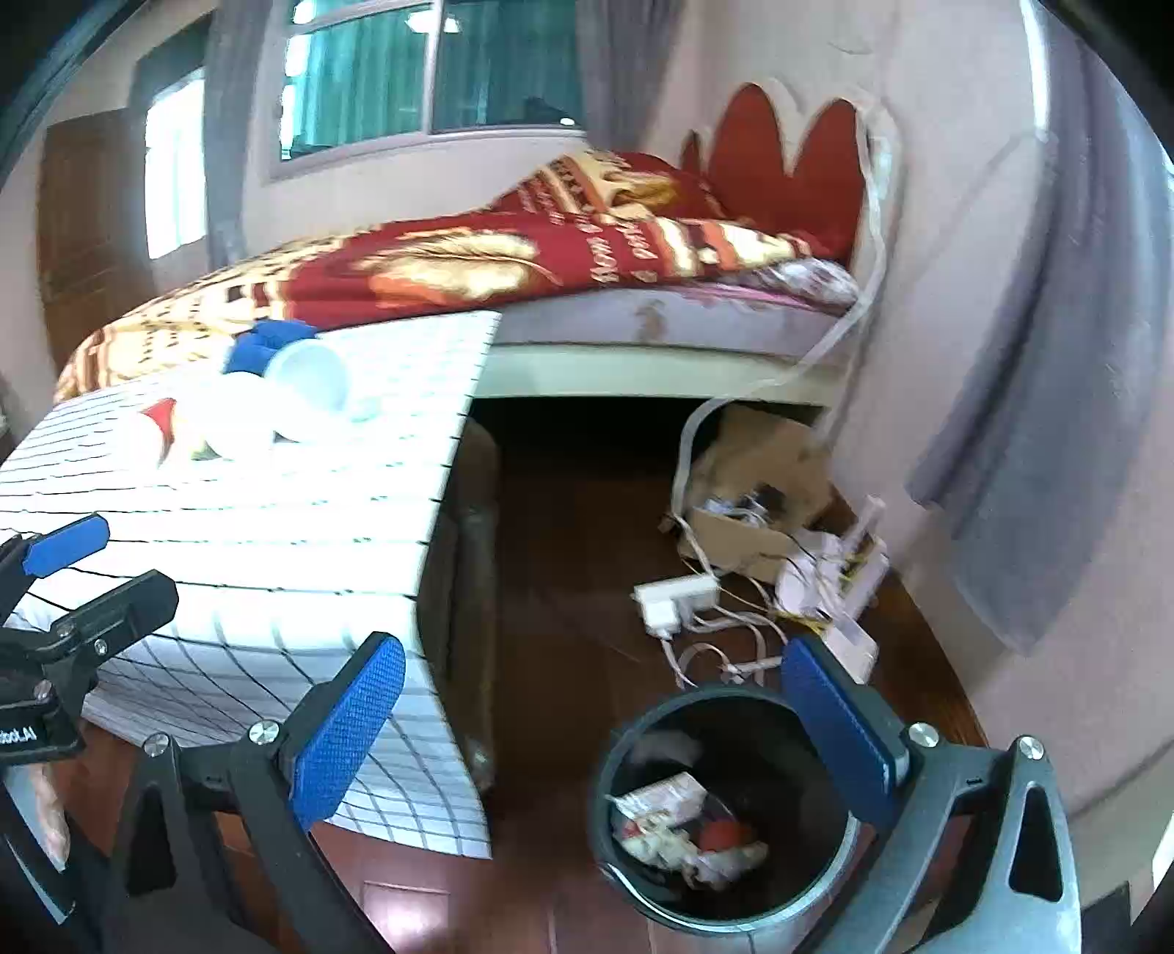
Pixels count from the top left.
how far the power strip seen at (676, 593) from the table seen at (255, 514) 610 mm.
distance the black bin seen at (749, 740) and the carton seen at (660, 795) 136 mm.
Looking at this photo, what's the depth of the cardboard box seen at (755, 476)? 964 mm.
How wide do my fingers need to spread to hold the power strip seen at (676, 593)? 88 mm.
